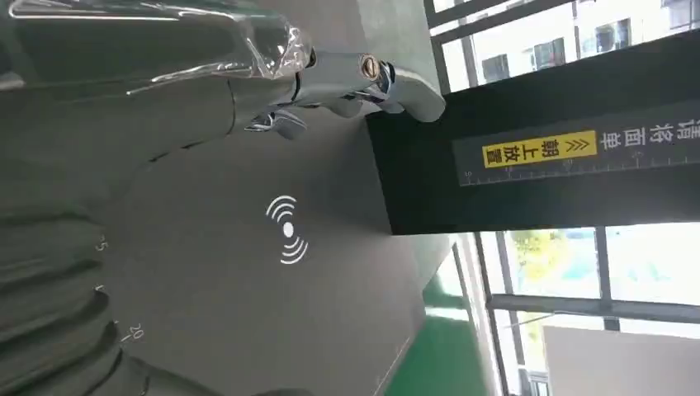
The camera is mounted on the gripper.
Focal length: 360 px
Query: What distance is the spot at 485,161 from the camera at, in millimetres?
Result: 352 mm
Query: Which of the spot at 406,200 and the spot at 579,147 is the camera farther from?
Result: the spot at 406,200
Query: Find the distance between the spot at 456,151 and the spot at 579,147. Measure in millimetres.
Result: 109 mm
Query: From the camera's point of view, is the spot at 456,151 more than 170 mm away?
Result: yes
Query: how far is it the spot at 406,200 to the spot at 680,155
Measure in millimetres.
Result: 248 mm
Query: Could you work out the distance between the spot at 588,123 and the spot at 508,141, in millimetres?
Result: 66 mm
